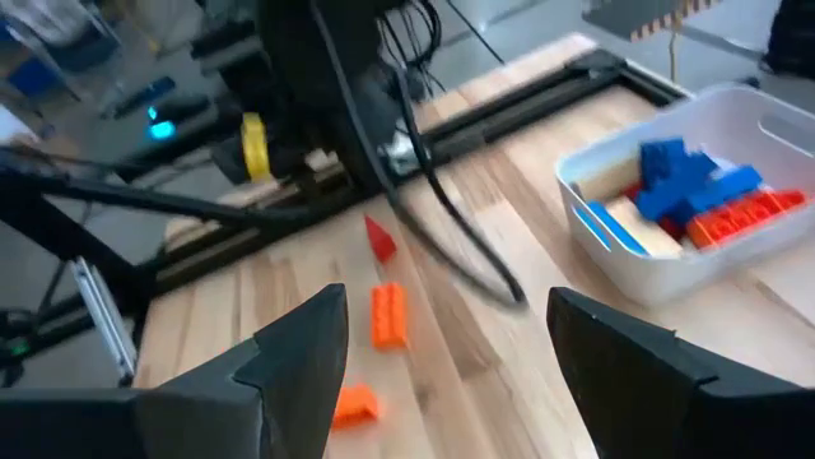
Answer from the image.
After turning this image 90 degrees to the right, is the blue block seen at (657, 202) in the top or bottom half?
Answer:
bottom
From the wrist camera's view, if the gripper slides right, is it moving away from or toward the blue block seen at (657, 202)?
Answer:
toward
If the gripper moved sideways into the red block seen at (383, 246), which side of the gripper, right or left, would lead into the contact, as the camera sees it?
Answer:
left
